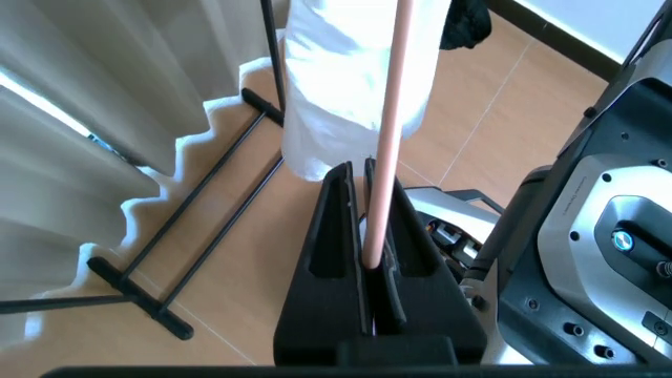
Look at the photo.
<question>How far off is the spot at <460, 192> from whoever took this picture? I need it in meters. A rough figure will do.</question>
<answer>0.99</answer>
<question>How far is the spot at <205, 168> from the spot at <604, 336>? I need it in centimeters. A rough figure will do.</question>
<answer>115</answer>
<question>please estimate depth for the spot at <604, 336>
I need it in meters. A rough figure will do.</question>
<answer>0.26</answer>
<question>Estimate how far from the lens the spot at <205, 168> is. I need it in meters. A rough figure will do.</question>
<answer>1.19</answer>
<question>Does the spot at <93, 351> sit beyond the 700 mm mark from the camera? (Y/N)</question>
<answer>Y</answer>
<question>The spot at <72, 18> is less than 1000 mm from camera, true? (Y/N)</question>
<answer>Y</answer>
